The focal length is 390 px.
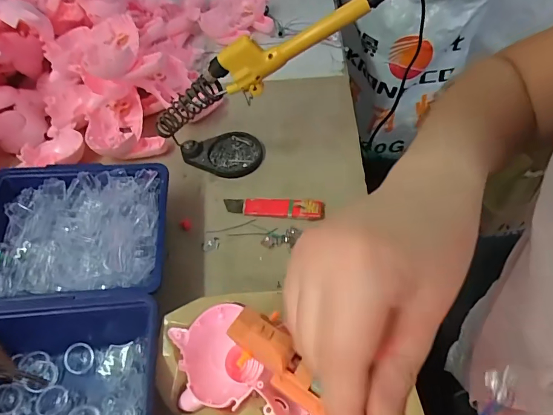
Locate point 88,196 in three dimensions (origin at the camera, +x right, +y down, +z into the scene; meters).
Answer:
(-0.182, -0.010, 0.374)

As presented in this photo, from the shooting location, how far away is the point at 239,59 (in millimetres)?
364

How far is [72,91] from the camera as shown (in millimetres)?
535

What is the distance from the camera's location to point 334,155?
0.463 metres

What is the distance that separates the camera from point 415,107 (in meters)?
0.852

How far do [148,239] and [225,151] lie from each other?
16.6cm

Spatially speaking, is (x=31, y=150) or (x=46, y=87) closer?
(x=31, y=150)

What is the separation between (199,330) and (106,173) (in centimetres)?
19.0

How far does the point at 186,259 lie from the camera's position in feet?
1.284

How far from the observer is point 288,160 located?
45.9cm

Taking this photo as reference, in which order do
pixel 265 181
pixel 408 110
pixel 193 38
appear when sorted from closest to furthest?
1. pixel 265 181
2. pixel 193 38
3. pixel 408 110

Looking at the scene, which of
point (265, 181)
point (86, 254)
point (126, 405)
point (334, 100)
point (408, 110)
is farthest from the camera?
point (408, 110)

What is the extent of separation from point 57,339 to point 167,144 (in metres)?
0.244

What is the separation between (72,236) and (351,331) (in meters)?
0.304

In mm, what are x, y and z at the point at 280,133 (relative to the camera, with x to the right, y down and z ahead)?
(5, -93, 488)

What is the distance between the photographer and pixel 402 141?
898mm

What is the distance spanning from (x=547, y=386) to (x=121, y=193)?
0.360 metres

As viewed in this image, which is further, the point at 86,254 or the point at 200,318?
the point at 86,254

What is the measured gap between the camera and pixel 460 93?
0.915ft

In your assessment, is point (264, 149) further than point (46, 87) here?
No

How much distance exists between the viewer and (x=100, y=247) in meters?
0.346

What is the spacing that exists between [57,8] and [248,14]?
0.280 meters

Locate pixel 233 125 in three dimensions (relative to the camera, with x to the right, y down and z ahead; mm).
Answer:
(-58, -109, 513)
